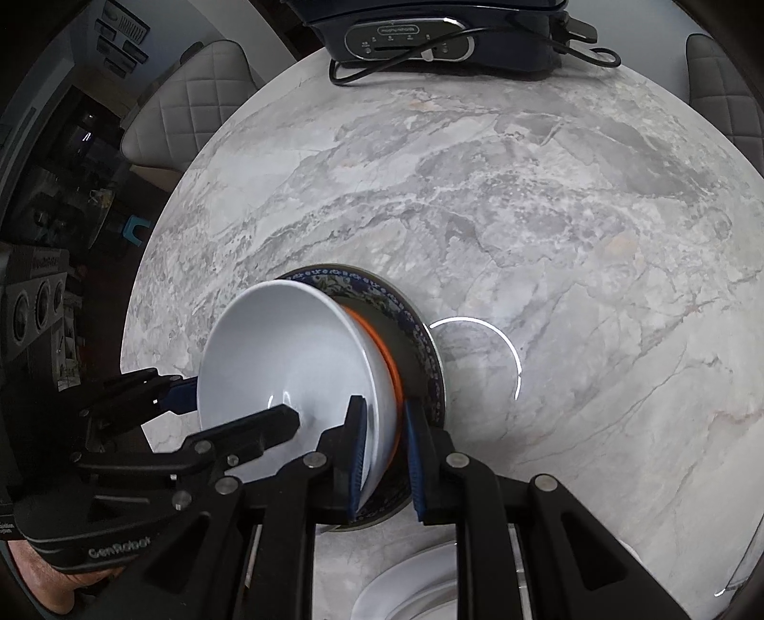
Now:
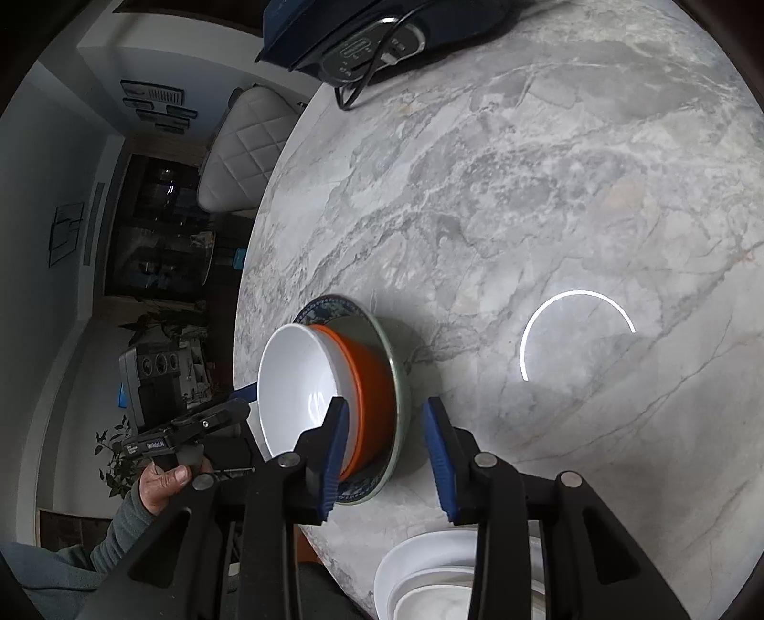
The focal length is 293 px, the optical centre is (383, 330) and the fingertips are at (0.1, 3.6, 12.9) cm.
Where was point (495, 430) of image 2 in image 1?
[503, 432]
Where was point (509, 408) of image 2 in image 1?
[518, 410]
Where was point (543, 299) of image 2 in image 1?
[554, 314]
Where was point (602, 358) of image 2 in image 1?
[599, 369]
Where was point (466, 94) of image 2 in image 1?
[491, 115]
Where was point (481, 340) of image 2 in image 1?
[492, 344]
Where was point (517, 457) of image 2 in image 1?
[523, 455]
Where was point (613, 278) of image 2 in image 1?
[610, 307]
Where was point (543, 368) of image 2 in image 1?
[551, 374]
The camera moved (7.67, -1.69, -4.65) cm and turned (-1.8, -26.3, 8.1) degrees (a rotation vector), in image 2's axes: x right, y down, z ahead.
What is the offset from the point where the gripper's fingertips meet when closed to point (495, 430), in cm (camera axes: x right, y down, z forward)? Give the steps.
Match in image 1: (503, 432)
Lens distortion: noticeable, but triangulation still works here
Without the rotation = (503, 432) rotated by (1.8, 26.3, -8.1) degrees = (733, 424)
Disparity in x = 733 − 495 = 238 px
Pixels from centre = 733 − 383 = 350 px
Depth = (focal length × move right − pixels from centre × move ahead) / disparity = (293 × 7.67 − 350 × (-4.65)) / 238 = (2247.31 − (-1627.5)) / 238 = 3874.81 / 238 = 16.3 cm
Right of the camera ≈ 6.9 cm
Down from the camera ≈ 6.2 cm
From the fingertips = (right, down, depth) − fingertips = (6.9, 6.2, 16.3) − (0.1, 3.6, 12.9) = (6.8, 2.6, 3.4) cm
Between the fingers? no
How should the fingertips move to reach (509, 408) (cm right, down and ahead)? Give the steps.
Match in image 1: (518, 410)
Lens distortion: noticeable, but triangulation still works here
Without the rotation = (518, 410) rotated by (1.8, 26.3, -8.1) degrees = (759, 393)
Disparity in x = 759 − 509 = 250 px
Pixels from centre = 759 − 383 = 376 px
Depth = (focal length × move right − pixels from centre × move ahead) / disparity = (293 × 7.67 − 376 × (-4.65)) / 250 = (2247.31 − (-1748.4)) / 250 = 3995.71 / 250 = 16.0 cm
Right of the camera ≈ 7.6 cm
Down from the camera ≈ 4.7 cm
From the fingertips = (right, down, depth) − fingertips = (7.6, 4.7, 16.0) − (0.1, 3.6, 12.9) = (7.5, 1.1, 3.1) cm
Between the fingers? no
